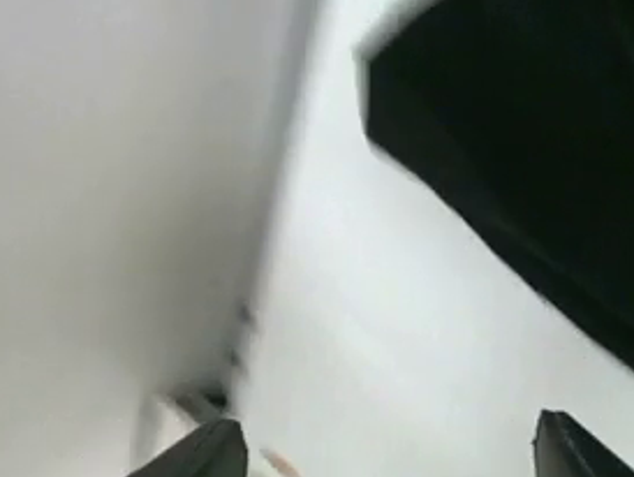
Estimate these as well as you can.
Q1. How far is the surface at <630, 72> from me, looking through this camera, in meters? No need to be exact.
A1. That's 0.31m.

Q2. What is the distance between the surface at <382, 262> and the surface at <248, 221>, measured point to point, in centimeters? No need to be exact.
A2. Just about 11cm.

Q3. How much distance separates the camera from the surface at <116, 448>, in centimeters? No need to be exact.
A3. I'd say 57cm.

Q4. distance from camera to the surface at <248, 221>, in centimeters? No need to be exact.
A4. It's 50cm away.

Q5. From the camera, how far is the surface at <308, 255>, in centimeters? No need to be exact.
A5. It's 45cm away.

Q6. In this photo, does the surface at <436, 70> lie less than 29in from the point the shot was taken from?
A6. Yep

